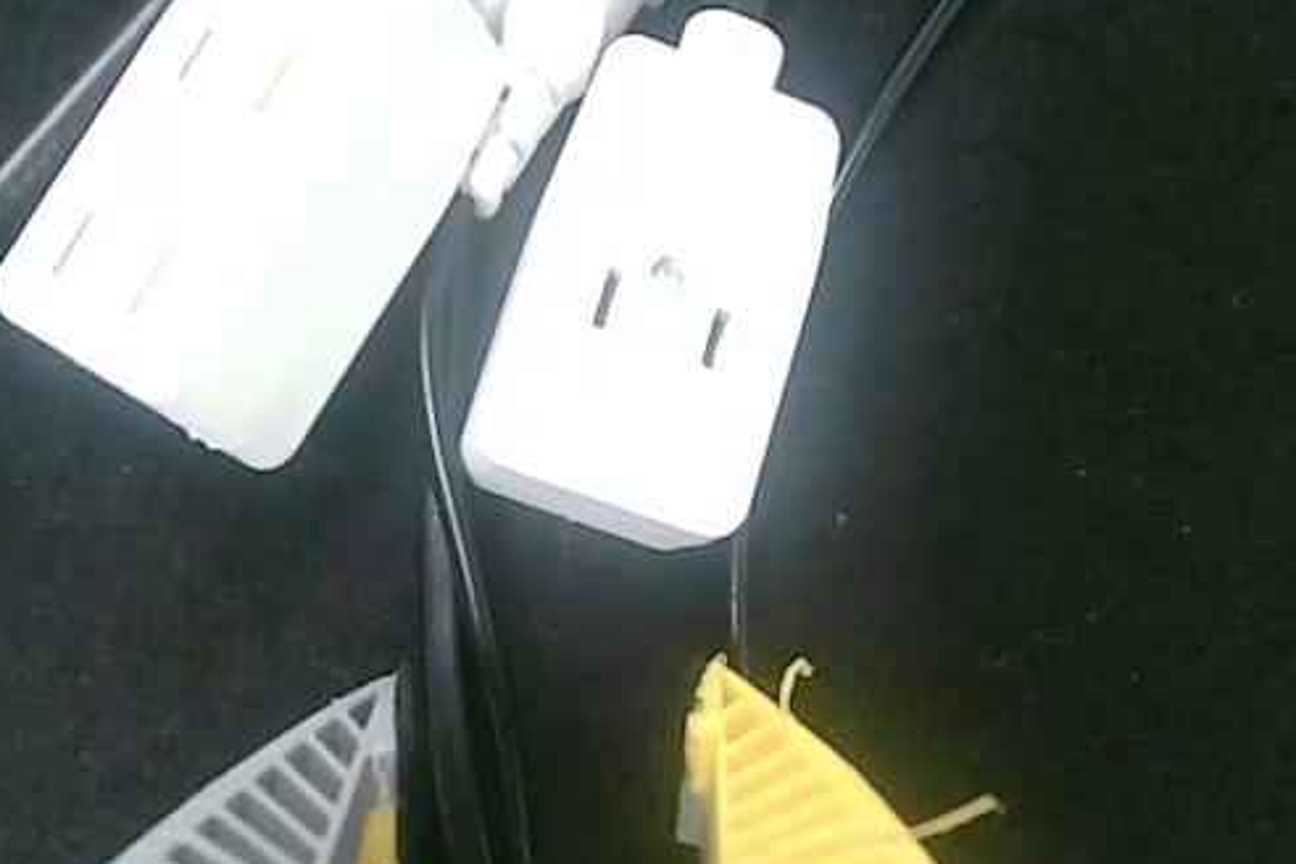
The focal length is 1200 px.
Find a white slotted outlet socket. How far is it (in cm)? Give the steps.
Location: (651, 298)
Opposite edges: (588, 525), (752, 18)
Span in the image = √((752 − 588)² + (525 − 18)²) = 533 px
Actual span ≈ 5.9 cm
Depth = focal length × actual span / span in the image = 1200 × 5.9 / 533 = 13.3 cm
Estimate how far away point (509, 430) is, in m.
0.12
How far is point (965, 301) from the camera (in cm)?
15.3
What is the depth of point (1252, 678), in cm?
15.7
